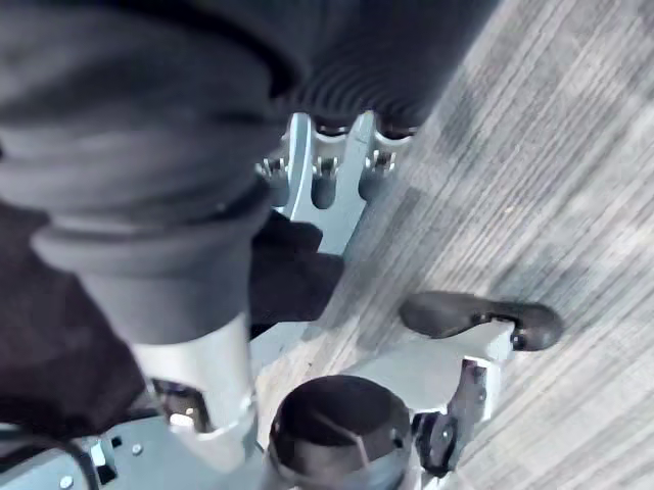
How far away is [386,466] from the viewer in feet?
0.459

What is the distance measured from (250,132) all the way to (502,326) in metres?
0.396

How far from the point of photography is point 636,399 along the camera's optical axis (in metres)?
0.359

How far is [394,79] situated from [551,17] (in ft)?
1.464

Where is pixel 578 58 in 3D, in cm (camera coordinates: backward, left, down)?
(-34.4, -29.7, -22.4)

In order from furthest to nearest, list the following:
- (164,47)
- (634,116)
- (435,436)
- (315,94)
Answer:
(634,116), (435,436), (315,94), (164,47)

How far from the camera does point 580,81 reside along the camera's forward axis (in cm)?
34.6

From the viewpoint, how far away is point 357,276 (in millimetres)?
543

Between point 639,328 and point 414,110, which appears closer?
point 414,110

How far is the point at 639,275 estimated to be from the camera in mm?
344

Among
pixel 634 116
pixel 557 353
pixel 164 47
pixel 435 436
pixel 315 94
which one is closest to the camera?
pixel 164 47

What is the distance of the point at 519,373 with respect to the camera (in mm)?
427

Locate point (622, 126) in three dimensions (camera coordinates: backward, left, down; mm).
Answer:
(-333, -336, -143)

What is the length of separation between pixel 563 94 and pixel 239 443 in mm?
477

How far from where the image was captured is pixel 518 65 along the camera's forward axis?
37.5 cm

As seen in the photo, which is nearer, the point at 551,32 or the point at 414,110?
the point at 414,110

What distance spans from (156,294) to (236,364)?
0.083 ft

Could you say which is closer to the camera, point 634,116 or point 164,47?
point 164,47

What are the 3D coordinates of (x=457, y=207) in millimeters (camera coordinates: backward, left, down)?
(-437, -198, -68)

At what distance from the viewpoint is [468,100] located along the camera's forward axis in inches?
16.13

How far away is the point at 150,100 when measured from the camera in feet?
0.124

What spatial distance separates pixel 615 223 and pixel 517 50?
0.775 feet

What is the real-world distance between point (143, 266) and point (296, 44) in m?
0.042
